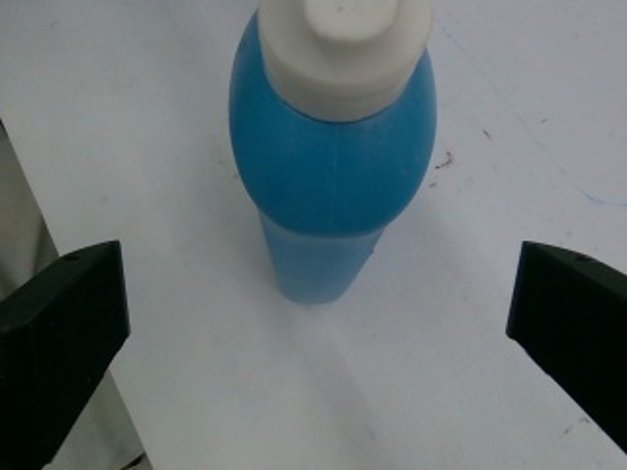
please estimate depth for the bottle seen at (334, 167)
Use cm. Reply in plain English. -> Relative to the camera, the bottle seen at (334, 167) sits at a depth of 9.5 cm.
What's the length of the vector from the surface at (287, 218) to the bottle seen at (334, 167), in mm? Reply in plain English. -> Between the surface at (287, 218) and the bottle seen at (334, 167), the distance is 18 mm.
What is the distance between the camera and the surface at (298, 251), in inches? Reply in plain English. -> The surface at (298, 251) has a depth from the camera of 5.1 in.
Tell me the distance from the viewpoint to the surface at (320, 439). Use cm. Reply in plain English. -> The distance between the lens and the surface at (320, 439) is 23.4 cm.
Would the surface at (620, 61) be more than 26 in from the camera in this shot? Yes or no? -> No
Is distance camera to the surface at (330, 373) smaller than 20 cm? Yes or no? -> No
